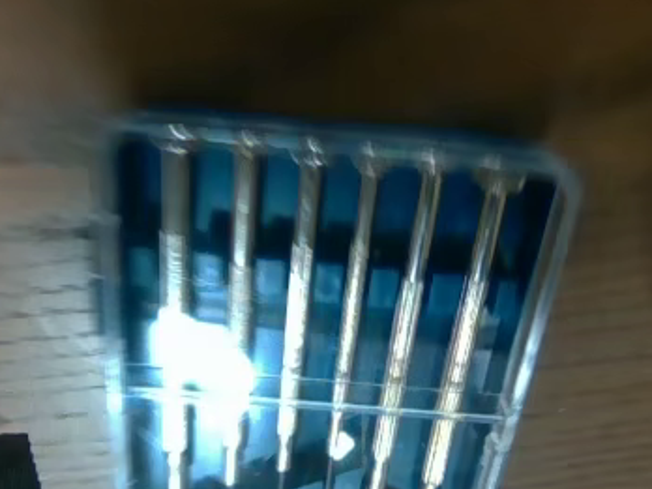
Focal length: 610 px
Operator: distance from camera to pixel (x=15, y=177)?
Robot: 10.6 cm
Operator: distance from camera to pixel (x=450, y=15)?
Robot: 9.6 cm
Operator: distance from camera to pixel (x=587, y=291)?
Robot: 11.5 cm
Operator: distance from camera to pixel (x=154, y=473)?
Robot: 12.3 cm
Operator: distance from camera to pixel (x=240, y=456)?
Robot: 11.9 cm
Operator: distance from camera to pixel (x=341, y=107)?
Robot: 10.2 cm
